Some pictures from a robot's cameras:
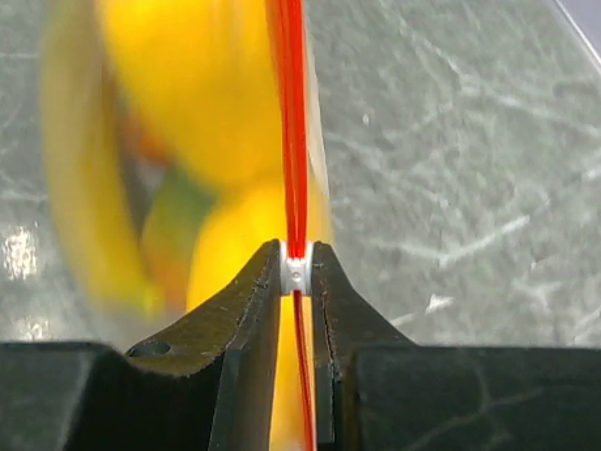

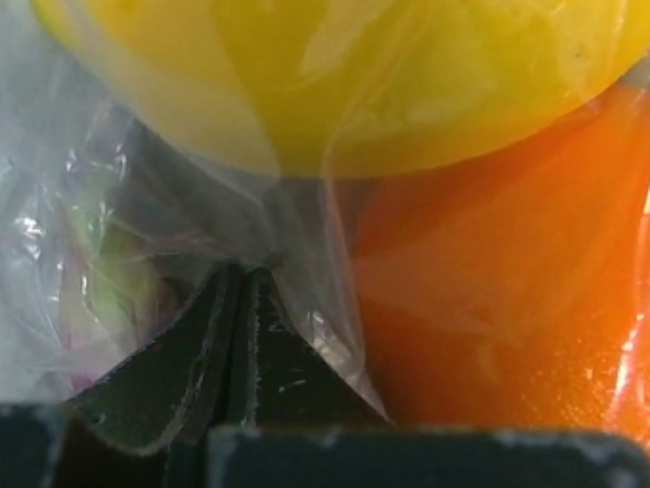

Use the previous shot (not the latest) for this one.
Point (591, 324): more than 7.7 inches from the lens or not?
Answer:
yes
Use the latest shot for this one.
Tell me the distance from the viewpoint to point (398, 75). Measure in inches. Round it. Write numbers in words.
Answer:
four inches
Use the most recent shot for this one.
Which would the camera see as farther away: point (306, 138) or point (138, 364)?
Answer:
point (306, 138)
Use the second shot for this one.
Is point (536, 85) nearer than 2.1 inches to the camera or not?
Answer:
no
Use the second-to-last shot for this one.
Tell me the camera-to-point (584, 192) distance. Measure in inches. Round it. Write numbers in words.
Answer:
nineteen inches
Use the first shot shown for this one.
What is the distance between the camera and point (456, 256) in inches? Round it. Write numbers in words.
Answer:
seventeen inches
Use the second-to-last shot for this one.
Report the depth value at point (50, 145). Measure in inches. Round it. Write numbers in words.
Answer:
seventeen inches
